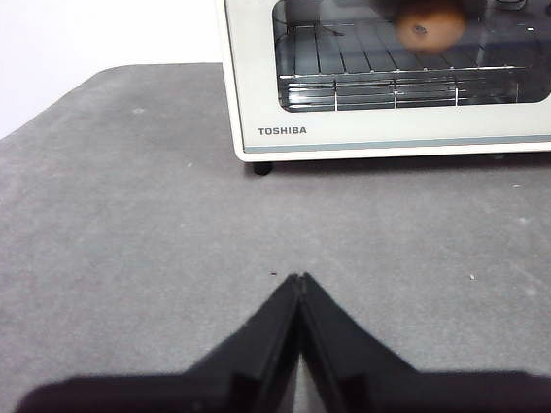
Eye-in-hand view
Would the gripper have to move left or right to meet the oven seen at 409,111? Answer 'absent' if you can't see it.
right
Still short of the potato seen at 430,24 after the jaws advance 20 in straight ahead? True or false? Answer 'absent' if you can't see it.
false
